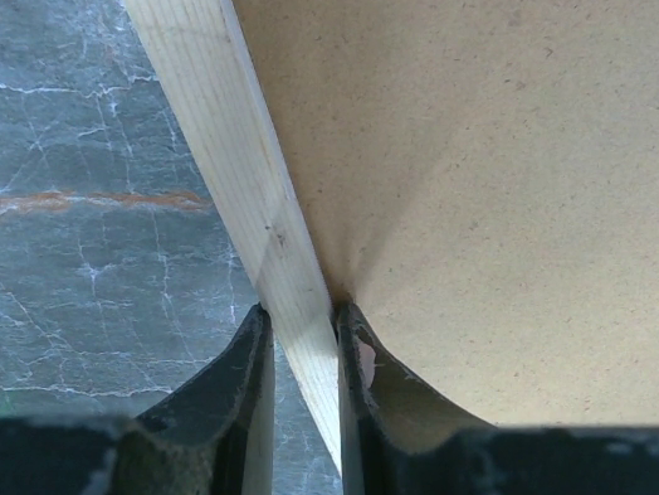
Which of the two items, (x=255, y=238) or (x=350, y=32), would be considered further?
(x=255, y=238)

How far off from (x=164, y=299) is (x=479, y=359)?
0.10 metres

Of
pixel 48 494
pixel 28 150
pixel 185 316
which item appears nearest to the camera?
pixel 48 494

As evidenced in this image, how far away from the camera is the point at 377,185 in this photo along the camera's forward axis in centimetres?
13.3

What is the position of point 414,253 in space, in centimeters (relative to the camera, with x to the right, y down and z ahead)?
(2.3, 0.2, 14.7)

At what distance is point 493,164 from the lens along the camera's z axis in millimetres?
130

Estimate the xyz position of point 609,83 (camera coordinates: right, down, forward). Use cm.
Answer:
(6.0, -3.5, 11.8)

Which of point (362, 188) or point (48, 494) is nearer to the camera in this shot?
point (48, 494)

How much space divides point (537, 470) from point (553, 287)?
13.5 cm

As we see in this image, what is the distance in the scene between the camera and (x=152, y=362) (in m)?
0.18

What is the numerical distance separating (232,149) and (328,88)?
1.00 inches

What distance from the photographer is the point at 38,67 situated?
111 millimetres

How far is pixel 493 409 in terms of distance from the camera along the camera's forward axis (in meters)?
0.20

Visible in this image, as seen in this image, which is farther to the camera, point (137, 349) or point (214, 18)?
point (137, 349)

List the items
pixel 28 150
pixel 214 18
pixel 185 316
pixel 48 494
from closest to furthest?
pixel 48 494 < pixel 214 18 < pixel 28 150 < pixel 185 316

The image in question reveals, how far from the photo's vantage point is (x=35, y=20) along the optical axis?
105 millimetres

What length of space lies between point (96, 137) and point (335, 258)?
66 mm

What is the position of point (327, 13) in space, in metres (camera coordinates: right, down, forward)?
(0.000, -0.045, 0.105)

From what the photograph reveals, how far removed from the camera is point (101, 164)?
0.13 m

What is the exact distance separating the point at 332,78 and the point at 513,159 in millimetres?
48

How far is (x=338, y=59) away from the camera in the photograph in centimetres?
11.2

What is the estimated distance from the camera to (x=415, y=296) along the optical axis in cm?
15.8
